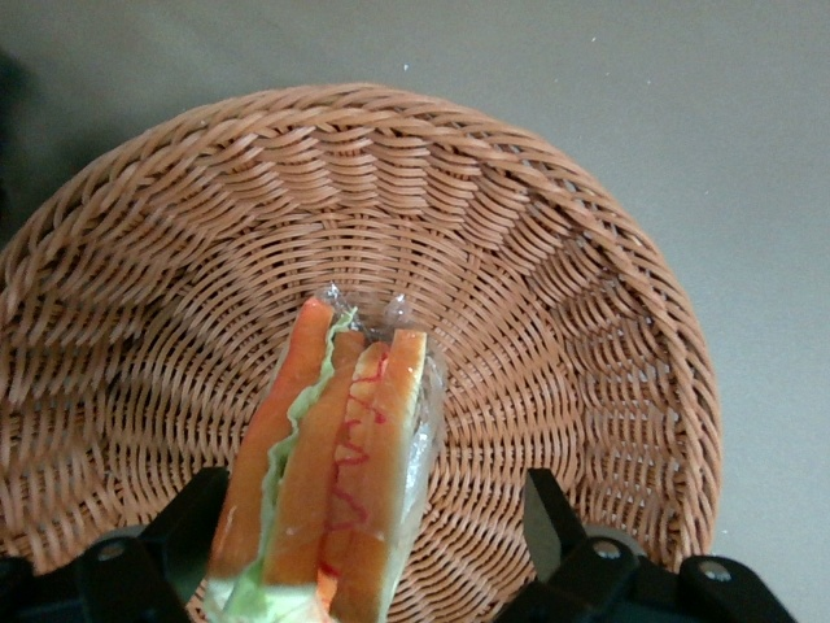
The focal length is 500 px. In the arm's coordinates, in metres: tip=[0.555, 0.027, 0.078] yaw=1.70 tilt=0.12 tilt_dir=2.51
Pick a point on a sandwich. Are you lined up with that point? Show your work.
Sandwich: pixel (337, 454)
Going straight down, the gripper lands at: (381, 479)
Offset right in the picture ≈ -0.012 m
Offset up in the picture ≈ 0.017 m
Picture right, in the arm's axes = (cos(yaw), sin(yaw)) = (cos(1.70), sin(1.70)) = (-0.129, 0.992)
Picture up, in the arm's axes = (-sin(yaw), cos(yaw)) = (-0.992, -0.129)
Move = offset right × picture right + offset up × picture up = -0.012 × (-0.129, 0.992) + 0.017 × (-0.992, -0.129) = (-0.015, -0.014) m
Goal = tip + move = (0.555, 0.027) + (-0.015, -0.014) = (0.540, 0.013) m
Length of the move = √((-0.015)² + (-0.014)²) = 0.021 m
Lined up (within 0.02 m)? 0.021 ≥ 0.02, so no
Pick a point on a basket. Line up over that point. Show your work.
Basket: pixel (584, 326)
Going straight down, the gripper lands at: (381, 479)
Offset right in the picture ≈ 0.089 m
Offset up in the picture ≈ 0.043 m
Picture right, in the arm's axes = (cos(yaw), sin(yaw)) = (cos(1.70), sin(1.70)) = (-0.129, 0.992)
Picture up, in the arm's axes = (-sin(yaw), cos(yaw)) = (-0.992, -0.129)
Move = offset right × picture right + offset up × picture up = 0.089 × (-0.129, 0.992) + 0.043 × (-0.992, -0.129) = (-0.054, 0.083) m
Goal = tip + move = (0.555, 0.027) + (-0.054, 0.083) = (0.501, 0.110) m
Length of the move = √((-0.054)² + 0.083²) = 0.099 m
Lined up already (within 0.02 m)? 0.099 ≥ 0.02, so no
